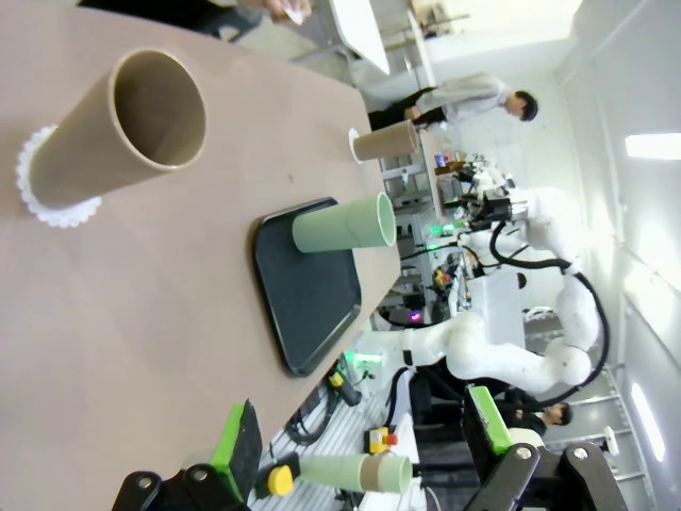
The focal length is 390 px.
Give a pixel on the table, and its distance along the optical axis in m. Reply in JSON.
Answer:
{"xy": [161, 319], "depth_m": 0.380}

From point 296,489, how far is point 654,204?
358.3cm

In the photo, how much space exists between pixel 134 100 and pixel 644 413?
4.293 m

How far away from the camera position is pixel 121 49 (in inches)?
13.71

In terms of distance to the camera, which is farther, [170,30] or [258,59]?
[258,59]

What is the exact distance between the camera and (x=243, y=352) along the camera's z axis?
497mm

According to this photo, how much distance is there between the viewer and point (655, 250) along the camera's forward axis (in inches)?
105.40

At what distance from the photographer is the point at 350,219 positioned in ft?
1.955

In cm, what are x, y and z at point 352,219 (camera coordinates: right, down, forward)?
(2.0, -6.5, 59.5)

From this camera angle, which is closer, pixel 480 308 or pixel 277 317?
pixel 277 317

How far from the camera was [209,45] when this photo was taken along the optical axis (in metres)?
0.497

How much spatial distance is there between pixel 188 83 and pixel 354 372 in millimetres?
991

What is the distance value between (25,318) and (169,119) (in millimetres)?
202

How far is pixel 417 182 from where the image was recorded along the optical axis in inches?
139.17

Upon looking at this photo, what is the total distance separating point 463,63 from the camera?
353.9cm

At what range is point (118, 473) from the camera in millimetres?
289

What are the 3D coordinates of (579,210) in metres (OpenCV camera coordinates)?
(3.099, -0.668, 4.327)
